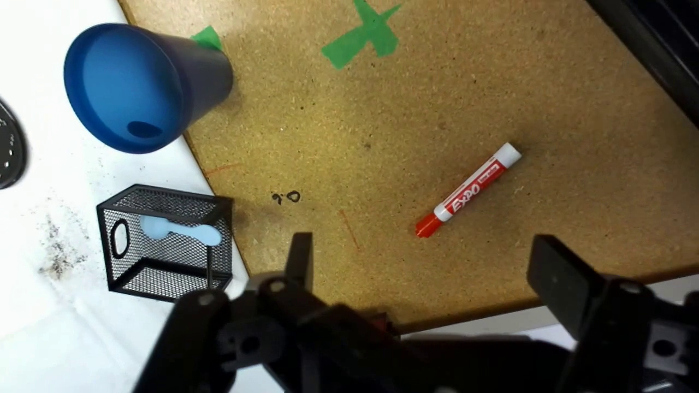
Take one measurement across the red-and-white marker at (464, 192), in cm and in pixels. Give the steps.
Real size ≈ 11.9 cm
Edges: (417, 235), (514, 149)
Size in pixels = √((514 - 417)² + (235 - 149)²) = 130 px
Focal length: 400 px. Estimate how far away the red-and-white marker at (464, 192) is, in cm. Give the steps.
Distance = focal length · real size / size in pixels = 400 · 11.9 / 130 = 36.6 cm
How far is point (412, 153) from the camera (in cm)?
38.2
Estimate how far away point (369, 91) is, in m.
0.366
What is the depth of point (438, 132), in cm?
37.2
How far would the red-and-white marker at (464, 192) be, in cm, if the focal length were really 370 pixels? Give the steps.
Distance = focal length · real size / size in pixels = 370 · 11.9 / 130 = 33.9 cm
